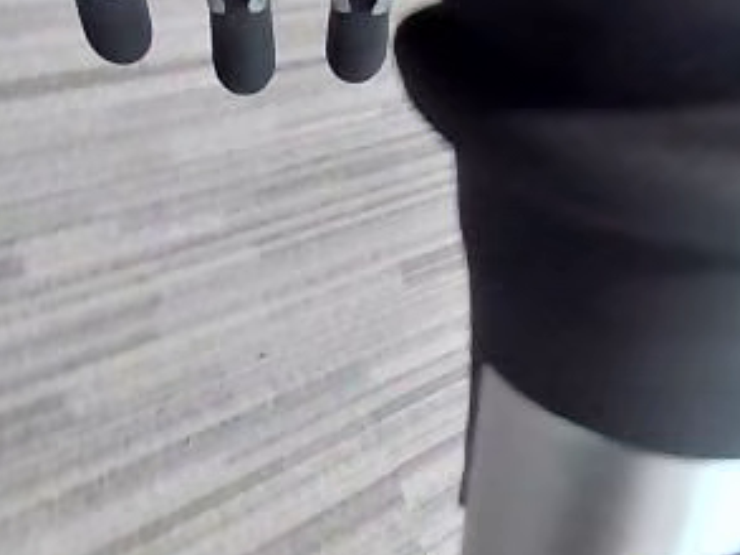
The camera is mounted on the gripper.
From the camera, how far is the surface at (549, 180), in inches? 2.5 in
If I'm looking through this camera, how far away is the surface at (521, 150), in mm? 62 mm
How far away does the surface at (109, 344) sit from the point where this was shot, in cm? 59.8 cm
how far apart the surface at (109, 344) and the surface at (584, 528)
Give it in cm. 56.1 cm
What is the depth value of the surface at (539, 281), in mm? 72 mm
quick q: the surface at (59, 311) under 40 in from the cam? yep
